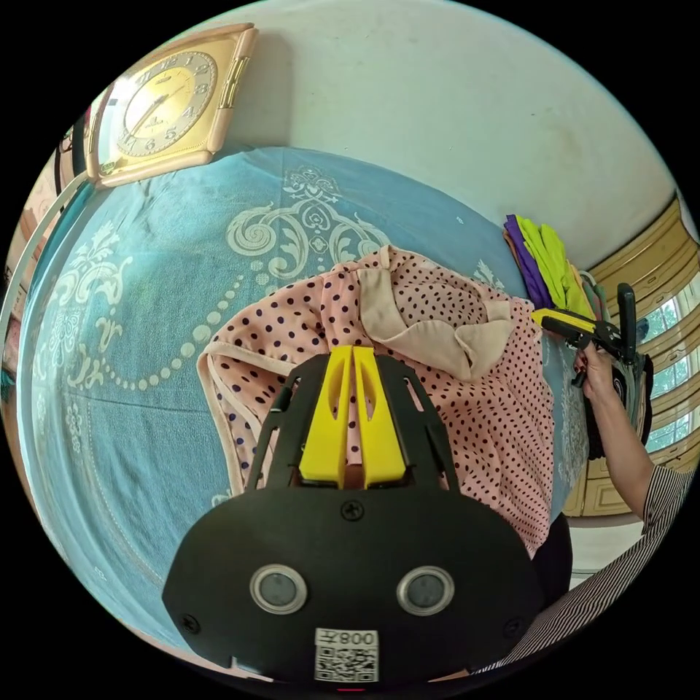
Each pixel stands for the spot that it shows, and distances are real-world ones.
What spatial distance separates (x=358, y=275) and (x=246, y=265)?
0.460 feet

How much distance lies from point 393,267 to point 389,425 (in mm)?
248

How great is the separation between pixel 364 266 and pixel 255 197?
226 millimetres

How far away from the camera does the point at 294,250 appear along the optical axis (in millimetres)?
245

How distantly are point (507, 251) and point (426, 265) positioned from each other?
489 millimetres

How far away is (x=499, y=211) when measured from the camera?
1.678ft

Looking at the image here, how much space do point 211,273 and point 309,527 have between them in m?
0.268

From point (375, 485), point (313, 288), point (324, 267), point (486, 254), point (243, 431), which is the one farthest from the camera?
point (486, 254)

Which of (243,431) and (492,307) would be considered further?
(492,307)

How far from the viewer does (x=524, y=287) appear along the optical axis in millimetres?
480

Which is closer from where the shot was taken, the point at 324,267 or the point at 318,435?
the point at 318,435

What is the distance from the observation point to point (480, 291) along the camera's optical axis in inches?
12.38

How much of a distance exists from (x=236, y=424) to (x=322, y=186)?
409mm

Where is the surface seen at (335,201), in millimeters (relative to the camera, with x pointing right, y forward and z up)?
(-32, 299, 274)

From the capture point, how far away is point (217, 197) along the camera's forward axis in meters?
0.226

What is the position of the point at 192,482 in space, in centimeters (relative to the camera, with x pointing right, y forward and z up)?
(-15.9, 13.9, -12.2)

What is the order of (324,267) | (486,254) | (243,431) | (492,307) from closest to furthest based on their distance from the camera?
(243,431), (324,267), (492,307), (486,254)

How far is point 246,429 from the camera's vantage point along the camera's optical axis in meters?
0.168

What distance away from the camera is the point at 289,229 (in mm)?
253

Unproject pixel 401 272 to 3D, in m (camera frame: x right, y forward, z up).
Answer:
(0.068, 0.277, 0.123)

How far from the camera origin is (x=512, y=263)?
0.492 m

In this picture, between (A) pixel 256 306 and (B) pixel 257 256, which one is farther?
(B) pixel 257 256

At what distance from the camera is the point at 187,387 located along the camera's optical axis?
164 mm
